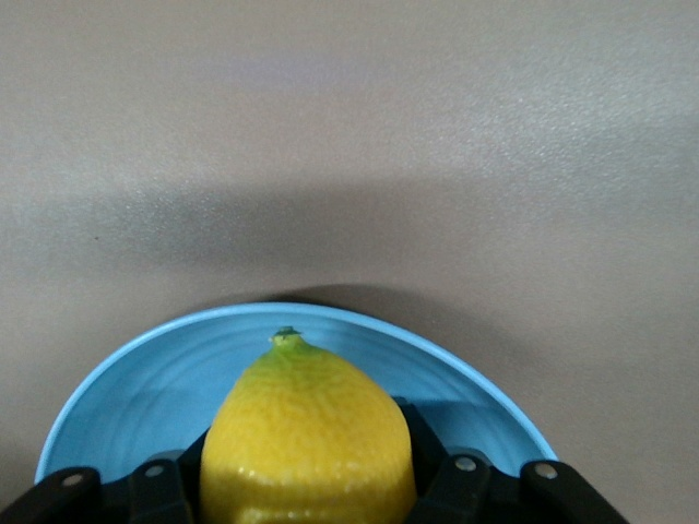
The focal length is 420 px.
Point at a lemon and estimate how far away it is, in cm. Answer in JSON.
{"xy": [307, 444], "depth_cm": 10.2}
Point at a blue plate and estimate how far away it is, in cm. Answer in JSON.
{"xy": [156, 393], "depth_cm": 16.1}
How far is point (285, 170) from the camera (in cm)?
15.2
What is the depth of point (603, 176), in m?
0.139
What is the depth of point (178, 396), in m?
0.163
